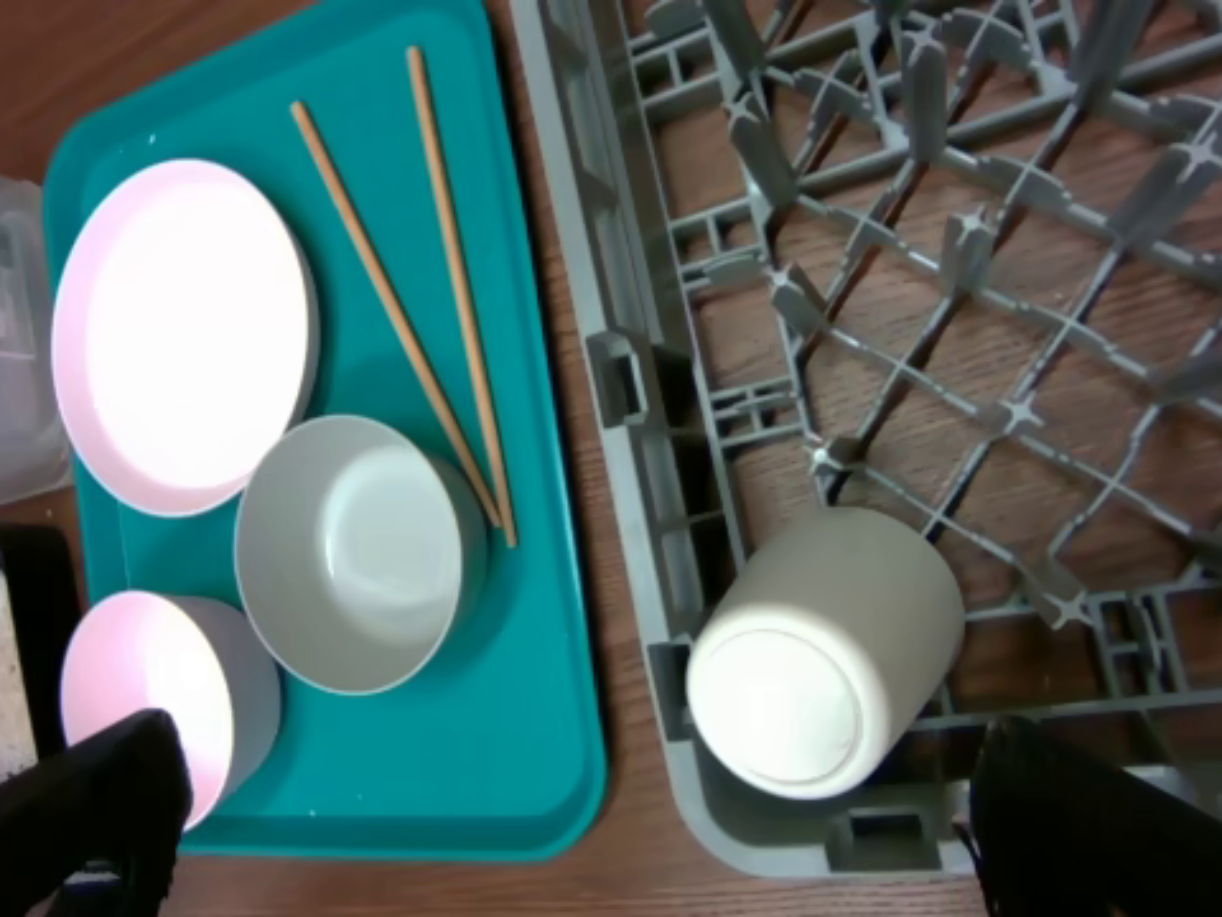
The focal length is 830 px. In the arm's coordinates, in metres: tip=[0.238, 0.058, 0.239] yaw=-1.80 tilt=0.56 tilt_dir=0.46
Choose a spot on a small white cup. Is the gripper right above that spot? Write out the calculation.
Small white cup: pixel (826, 676)
Where the gripper would land: (773, 577)
Offset right in the picture ≈ 0.015 m
Offset up in the picture ≈ -0.022 m
Picture right, in the arm's axes = (cos(yaw), sin(yaw)) = (cos(-1.80), sin(-1.80)) = (-0.227, -0.974)
Picture up, in the arm's axes = (-sin(yaw), cos(yaw)) = (0.974, -0.227)
Move = offset right × picture right + offset up × picture up = 0.015 × (-0.227, -0.974) + (-0.022) × (0.974, -0.227) = (-0.025, -0.010) m
Goal = tip + move = (0.238, 0.058) + (-0.025, -0.010) = (0.213, 0.048) m
Length of the move = √((-0.025)² + (-0.010)²) = 0.027 m
Lined up (within 0.02 m)? 0.027 ≥ 0.02, so no
